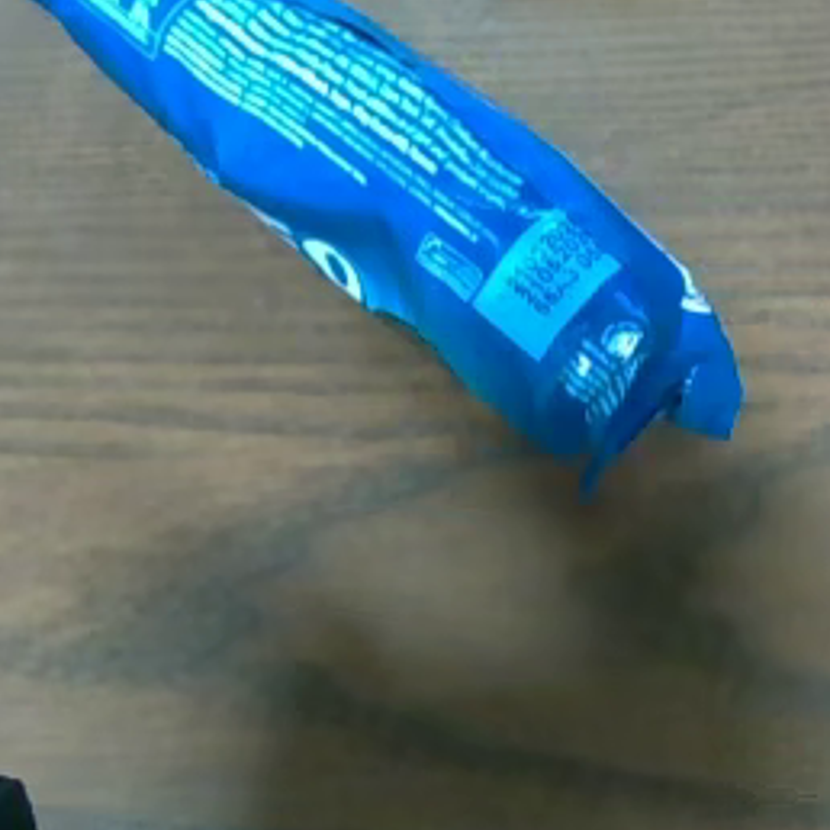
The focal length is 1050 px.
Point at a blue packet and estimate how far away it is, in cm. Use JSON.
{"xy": [448, 220], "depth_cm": 18.8}
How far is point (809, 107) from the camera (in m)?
0.244
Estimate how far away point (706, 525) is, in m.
0.207
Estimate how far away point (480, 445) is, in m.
0.215
